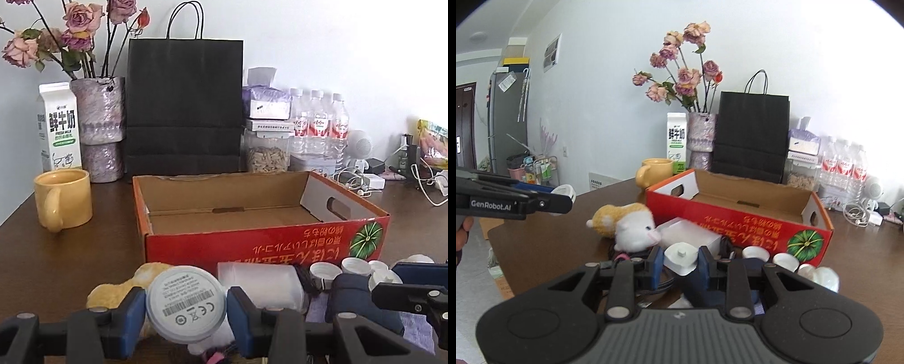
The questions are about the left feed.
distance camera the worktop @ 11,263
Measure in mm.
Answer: Maybe 369 millimetres.
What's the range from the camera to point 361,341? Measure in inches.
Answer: Somewhere near 3.3 inches.
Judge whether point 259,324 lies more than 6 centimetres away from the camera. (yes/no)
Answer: Yes.
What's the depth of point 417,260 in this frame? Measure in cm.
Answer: About 33.0 centimetres from the camera.
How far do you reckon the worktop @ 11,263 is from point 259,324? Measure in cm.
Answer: Just about 40.2 centimetres.
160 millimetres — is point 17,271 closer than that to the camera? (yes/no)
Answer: No.
